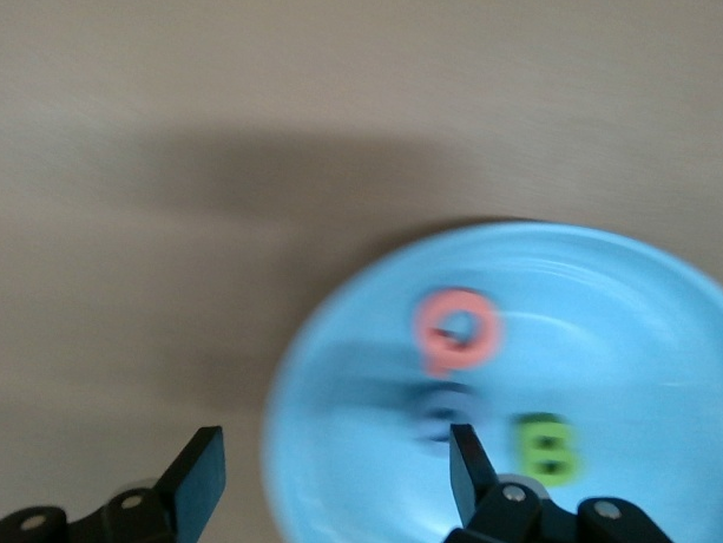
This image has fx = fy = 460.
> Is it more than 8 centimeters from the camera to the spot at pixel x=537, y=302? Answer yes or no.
yes
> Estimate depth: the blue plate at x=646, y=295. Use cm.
17.0
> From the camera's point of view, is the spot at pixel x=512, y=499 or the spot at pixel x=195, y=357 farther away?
spot at pixel x=195, y=357
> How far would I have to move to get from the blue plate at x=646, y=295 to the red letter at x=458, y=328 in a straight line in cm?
7.2
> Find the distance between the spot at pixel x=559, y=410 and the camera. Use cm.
19.1
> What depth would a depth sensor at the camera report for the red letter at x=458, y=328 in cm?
18.5
